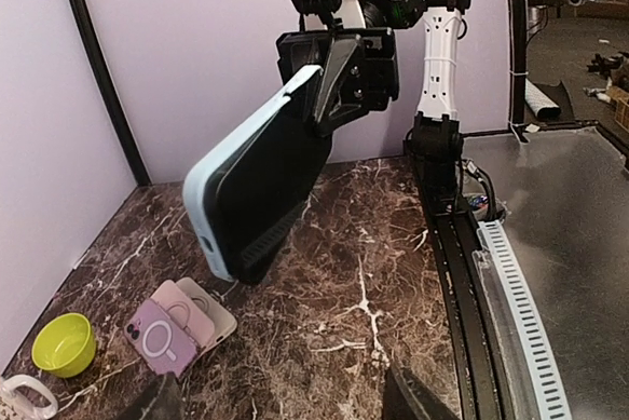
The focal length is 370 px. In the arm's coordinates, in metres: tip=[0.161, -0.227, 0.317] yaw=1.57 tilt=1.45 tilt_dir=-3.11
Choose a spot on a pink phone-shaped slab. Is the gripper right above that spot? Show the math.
Pink phone-shaped slab: pixel (160, 339)
Spot straight below the gripper: below the picture
Offset right in the picture ≈ -0.230 m
Offset up in the picture ≈ 0.250 m
Picture right, in the arm's axes = (cos(yaw), sin(yaw)) = (cos(1.57), sin(1.57)) = (0.001, 1.000)
Picture up, in the arm's axes = (-sin(yaw), cos(yaw)) = (-1.000, 0.001)
Move = offset right * picture right + offset up * picture up = -0.230 * (0.001, 1.000) + 0.250 * (-1.000, 0.001) = (-0.250, -0.230) m
Goal = tip + move = (0.161, -0.227) + (-0.250, -0.230) = (-0.089, -0.457) m
Length of the move = sqrt((-0.250)^2 + (-0.230)^2) = 0.340 m
Lined up (within 0.02 m)? 0.340 >= 0.02, so no
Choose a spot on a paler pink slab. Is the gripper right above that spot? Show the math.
Paler pink slab: pixel (185, 313)
Spot straight below the gripper: below the picture
Offset right in the picture ≈ -0.197 m
Offset up in the picture ≈ 0.291 m
Picture right, in the arm's axes = (cos(yaw), sin(yaw)) = (cos(1.57), sin(1.57)) = (0.001, 1.000)
Picture up, in the arm's axes = (-sin(yaw), cos(yaw)) = (-1.000, 0.001)
Move = offset right * picture right + offset up * picture up = -0.197 * (0.001, 1.000) + 0.291 * (-1.000, 0.001) = (-0.291, -0.197) m
Goal = tip + move = (0.161, -0.227) + (-0.291, -0.197) = (-0.130, -0.424) m
Length of the move = sqrt((-0.291)^2 + (-0.197)^2) = 0.351 m
Lined up (within 0.02 m)? 0.351 >= 0.02, so no
